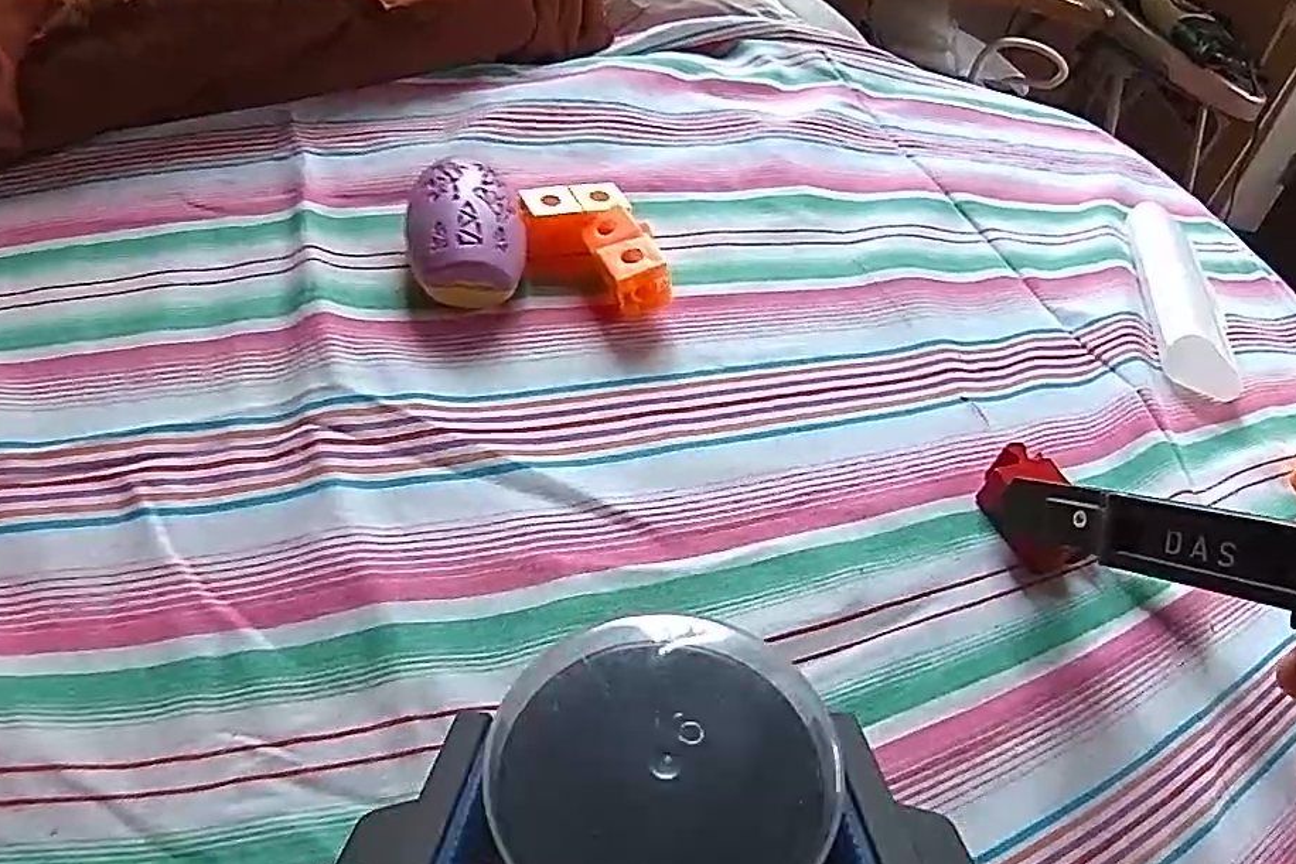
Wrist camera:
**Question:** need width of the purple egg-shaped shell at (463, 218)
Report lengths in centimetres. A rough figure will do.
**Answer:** ~4cm

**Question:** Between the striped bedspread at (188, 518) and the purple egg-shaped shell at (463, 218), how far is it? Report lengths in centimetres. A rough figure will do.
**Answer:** ~14cm

